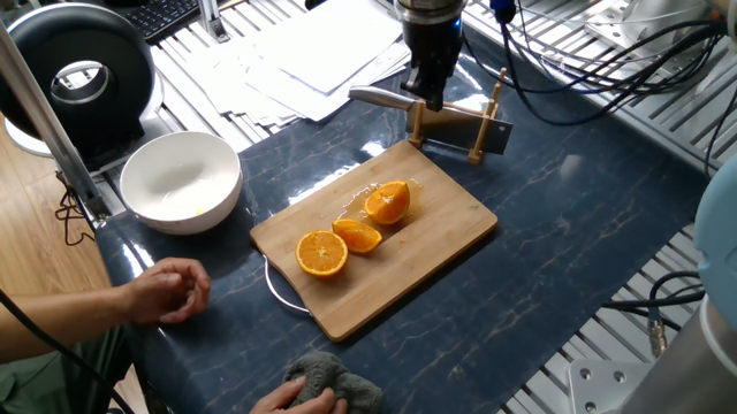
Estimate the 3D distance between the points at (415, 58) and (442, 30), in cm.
5.5
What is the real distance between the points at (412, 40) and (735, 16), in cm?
36.7
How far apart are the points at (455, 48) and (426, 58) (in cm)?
7.8
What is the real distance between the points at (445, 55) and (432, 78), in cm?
3.6
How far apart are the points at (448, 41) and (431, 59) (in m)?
0.039
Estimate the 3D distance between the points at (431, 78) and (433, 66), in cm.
3.1
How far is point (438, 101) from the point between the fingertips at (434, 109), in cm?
2.8
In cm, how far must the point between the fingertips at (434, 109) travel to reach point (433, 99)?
3.5
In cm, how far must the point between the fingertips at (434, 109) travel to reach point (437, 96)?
4.3
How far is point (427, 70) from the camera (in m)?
0.704
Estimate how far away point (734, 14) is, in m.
0.372
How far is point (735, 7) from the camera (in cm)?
36.5
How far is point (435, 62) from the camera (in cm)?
70.0
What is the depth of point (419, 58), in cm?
68.4
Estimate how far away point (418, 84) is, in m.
0.696
